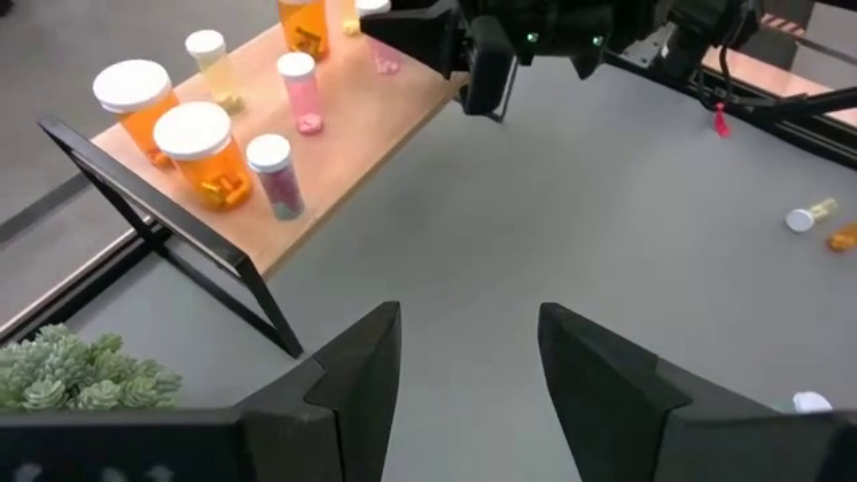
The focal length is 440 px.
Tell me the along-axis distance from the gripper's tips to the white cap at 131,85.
roughly 8.2 inches
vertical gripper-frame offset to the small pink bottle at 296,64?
2.8 inches up
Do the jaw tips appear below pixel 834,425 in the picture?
no
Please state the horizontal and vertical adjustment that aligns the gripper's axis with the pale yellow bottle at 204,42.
7.1 inches left / 3.5 inches up
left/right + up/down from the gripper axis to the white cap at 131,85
8.3 inches left / 2.3 inches up
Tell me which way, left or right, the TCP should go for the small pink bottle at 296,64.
left
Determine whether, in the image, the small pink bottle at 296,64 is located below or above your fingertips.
above
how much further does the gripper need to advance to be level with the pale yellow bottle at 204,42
roughly 10.0 inches
